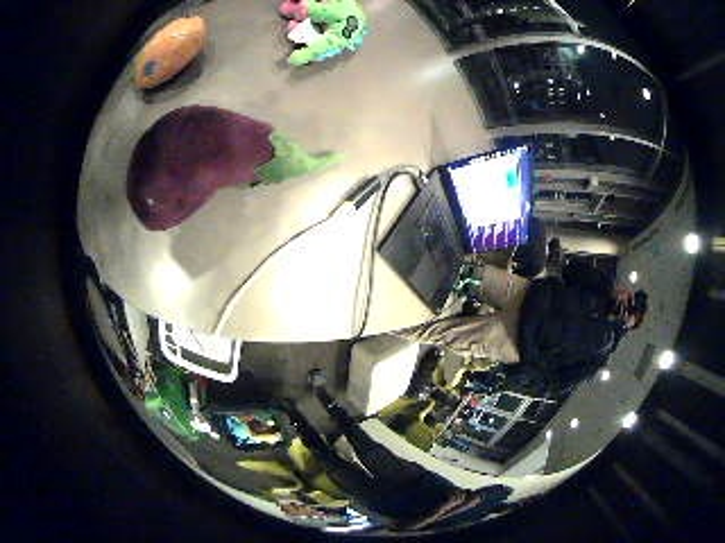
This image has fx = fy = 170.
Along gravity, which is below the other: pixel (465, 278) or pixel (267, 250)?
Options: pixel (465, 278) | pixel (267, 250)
pixel (267, 250)
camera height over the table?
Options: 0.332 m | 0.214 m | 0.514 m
0.214 m
